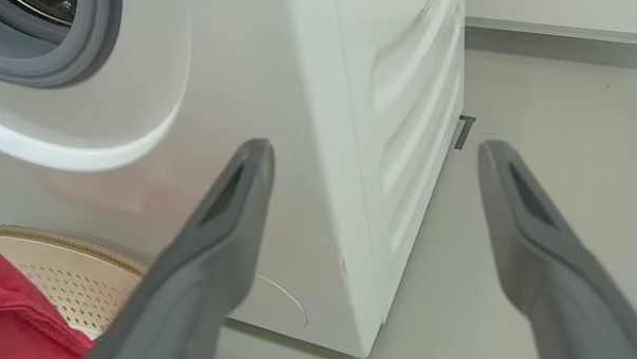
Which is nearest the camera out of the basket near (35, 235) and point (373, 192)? Point (373, 192).
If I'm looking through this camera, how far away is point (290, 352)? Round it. About 56 centimetres.
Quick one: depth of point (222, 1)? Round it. About 28 centimetres.
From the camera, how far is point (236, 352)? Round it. About 57 centimetres.
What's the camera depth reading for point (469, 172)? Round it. About 72 centimetres.
